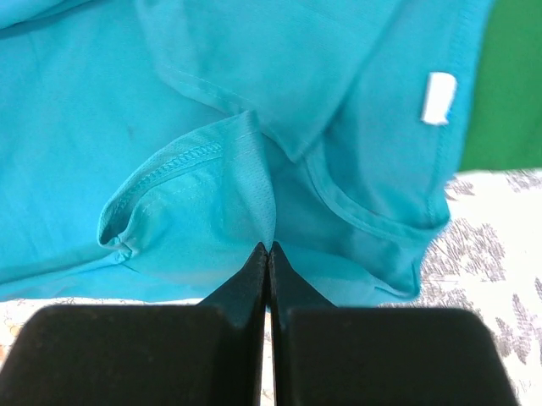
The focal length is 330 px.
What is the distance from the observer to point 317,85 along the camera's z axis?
18.9cm

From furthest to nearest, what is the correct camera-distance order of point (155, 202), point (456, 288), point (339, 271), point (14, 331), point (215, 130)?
point (14, 331)
point (456, 288)
point (339, 271)
point (155, 202)
point (215, 130)

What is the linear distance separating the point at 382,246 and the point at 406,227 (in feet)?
0.065

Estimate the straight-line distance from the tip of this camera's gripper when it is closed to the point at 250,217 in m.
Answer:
0.019

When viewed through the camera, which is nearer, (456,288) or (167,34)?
(167,34)

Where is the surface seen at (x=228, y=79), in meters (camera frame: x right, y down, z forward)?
(-0.027, -0.079, 0.204)

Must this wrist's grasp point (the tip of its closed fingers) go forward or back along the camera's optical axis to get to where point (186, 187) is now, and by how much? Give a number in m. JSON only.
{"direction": "forward", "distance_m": 0.031}

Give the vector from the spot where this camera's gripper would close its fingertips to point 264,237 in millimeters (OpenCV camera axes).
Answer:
(-2, -5, 2)

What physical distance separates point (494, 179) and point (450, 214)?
0.037m

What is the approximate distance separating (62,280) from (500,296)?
0.336 meters

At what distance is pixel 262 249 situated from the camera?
13.2 cm

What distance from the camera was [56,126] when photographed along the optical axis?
248 millimetres

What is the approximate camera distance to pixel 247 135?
0.151 meters

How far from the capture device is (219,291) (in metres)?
0.090

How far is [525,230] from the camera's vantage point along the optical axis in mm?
218

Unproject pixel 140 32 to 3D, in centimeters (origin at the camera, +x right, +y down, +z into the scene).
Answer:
(-8.8, -11.7, 22.0)

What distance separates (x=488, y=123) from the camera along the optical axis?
0.611 feet

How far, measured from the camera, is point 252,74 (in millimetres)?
200

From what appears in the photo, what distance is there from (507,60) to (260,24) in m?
0.138

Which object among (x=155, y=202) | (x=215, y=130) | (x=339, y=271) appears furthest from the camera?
(x=339, y=271)

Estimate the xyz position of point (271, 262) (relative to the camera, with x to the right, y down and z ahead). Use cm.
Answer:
(0.0, 2.0, 11.6)

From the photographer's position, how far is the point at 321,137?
198mm

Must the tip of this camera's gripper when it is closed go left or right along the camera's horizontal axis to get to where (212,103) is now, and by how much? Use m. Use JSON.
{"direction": "left", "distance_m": 0.036}

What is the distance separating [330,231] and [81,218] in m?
0.198

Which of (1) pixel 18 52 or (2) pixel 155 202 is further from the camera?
(1) pixel 18 52
